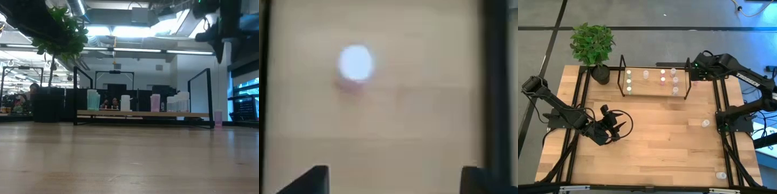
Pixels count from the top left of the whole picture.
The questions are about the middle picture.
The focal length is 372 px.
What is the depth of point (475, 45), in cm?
34.8
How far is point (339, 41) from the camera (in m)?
0.333
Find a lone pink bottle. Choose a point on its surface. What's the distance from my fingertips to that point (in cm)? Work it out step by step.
Where the fingertips would meet: at (403, 178), depth ≈ 10.9 cm
Lone pink bottle: at (355, 65), depth ≈ 27.5 cm
Ahead = object depth − fingertip depth = 27.5 − 10.9 = 16.6 cm
Right of the fingertips ≈ -2.0 cm
Down from the fingertips ≈ -5.6 cm
Total distance = √(ahead² + right² + down²) = √(16.6² + (-2.0)² + (-5.6)²) = 17.6 cm
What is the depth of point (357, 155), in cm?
32.7
